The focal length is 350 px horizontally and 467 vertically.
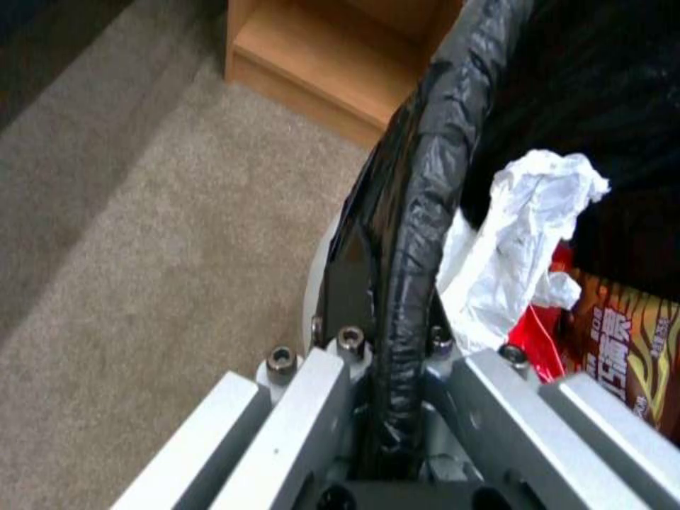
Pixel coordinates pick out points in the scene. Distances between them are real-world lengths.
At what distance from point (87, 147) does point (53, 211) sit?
9.6cm

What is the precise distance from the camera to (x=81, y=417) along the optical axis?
1.239 ft

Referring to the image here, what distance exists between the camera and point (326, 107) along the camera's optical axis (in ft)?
2.253

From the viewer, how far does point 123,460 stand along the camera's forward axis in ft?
1.225

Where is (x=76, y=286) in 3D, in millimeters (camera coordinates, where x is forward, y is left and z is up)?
(432, 332, -31)

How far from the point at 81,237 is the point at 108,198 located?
58 mm

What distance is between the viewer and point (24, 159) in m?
0.478

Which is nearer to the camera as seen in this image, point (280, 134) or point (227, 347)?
point (227, 347)

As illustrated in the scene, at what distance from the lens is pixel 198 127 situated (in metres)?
0.609

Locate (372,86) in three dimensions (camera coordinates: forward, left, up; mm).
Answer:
(714, -70, 260)

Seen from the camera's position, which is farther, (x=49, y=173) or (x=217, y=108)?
(x=217, y=108)

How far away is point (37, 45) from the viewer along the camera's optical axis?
0.565 meters

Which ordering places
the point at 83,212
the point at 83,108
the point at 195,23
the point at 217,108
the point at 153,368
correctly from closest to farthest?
the point at 153,368
the point at 83,212
the point at 83,108
the point at 217,108
the point at 195,23

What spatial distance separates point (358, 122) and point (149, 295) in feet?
1.463

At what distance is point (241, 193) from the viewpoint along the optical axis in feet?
1.901

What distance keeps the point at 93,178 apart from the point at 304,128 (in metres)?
0.364

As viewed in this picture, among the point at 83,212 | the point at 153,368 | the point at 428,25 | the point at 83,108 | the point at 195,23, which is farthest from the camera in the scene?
the point at 428,25

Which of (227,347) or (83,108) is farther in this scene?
(83,108)

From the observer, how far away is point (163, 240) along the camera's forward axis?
49.8 centimetres

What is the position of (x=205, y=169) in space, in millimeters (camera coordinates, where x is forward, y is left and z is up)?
(576, 222, 106)

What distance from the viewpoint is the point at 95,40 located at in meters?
0.614

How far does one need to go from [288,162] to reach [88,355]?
38.2 centimetres

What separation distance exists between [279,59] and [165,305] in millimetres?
403
